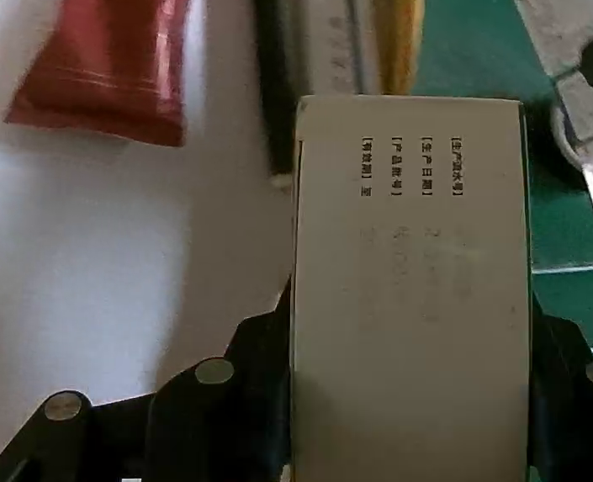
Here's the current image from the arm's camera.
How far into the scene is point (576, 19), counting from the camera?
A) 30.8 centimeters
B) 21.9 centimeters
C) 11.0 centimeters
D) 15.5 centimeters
D) 15.5 centimeters
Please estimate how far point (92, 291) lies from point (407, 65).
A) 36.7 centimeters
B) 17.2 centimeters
B) 17.2 centimeters
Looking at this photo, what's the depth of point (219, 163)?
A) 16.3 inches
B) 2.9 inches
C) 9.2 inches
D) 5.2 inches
C) 9.2 inches
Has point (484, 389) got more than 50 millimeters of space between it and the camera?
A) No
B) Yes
B) Yes
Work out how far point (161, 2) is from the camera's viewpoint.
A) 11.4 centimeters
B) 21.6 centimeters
B) 21.6 centimeters
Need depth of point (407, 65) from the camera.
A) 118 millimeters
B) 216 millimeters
B) 216 millimeters
